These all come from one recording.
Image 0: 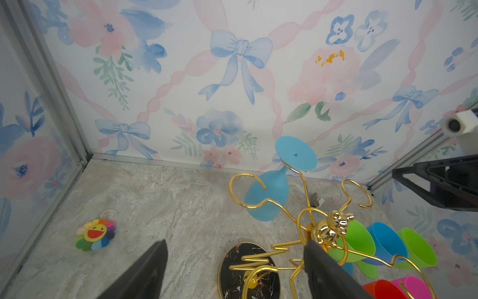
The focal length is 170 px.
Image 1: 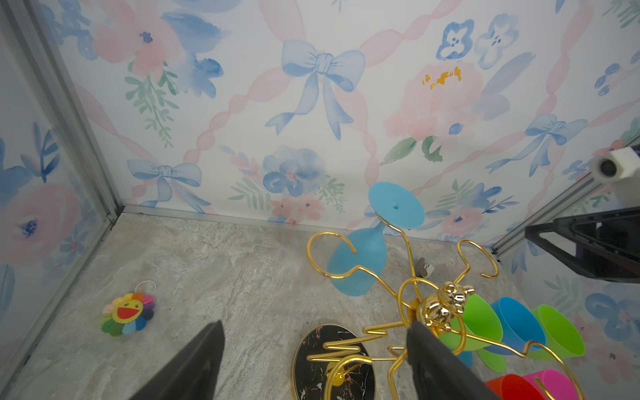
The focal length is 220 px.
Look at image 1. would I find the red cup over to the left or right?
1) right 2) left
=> 1
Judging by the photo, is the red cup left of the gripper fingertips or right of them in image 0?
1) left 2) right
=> 2
